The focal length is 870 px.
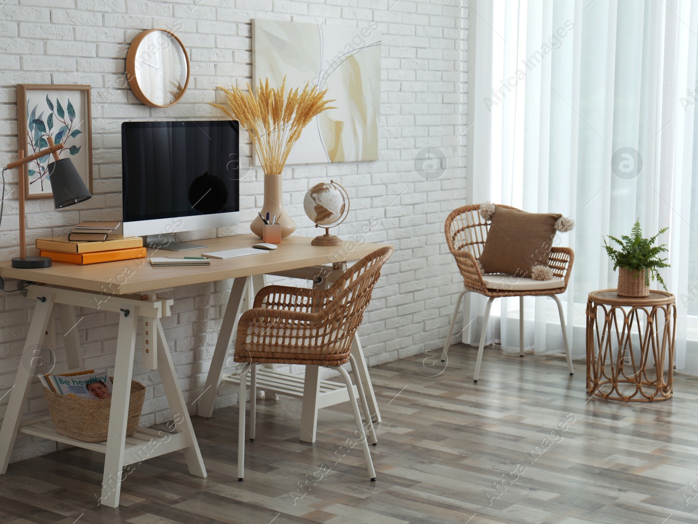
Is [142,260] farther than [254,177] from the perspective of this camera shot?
No

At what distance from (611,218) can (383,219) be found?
1186mm

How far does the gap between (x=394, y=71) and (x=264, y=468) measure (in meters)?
2.32

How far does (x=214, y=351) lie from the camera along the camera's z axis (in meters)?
3.75

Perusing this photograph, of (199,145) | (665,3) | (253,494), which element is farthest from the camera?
(665,3)

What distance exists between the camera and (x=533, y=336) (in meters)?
4.87

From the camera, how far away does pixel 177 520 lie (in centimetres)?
263

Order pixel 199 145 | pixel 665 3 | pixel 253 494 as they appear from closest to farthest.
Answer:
pixel 253 494 → pixel 199 145 → pixel 665 3

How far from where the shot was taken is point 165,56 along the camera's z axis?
3413 mm

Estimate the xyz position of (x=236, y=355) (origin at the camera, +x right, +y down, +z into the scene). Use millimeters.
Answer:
(-381, 315, 2935)

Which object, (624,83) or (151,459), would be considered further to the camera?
(624,83)

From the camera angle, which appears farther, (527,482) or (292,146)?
(292,146)

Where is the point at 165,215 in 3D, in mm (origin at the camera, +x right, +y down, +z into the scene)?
(-702, -176, 3320)

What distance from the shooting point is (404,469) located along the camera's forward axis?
120 inches

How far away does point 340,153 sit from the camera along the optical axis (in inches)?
168

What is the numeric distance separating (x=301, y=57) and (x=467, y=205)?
1.45m

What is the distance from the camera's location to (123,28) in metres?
3.29

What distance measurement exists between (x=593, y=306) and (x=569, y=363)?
0.43 meters

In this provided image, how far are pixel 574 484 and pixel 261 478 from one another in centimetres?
105

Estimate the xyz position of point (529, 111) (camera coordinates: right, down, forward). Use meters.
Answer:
(0.99, -0.82, 4.78)

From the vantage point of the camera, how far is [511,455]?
3.20 metres

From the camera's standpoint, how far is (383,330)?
4621 millimetres

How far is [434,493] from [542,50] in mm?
2749
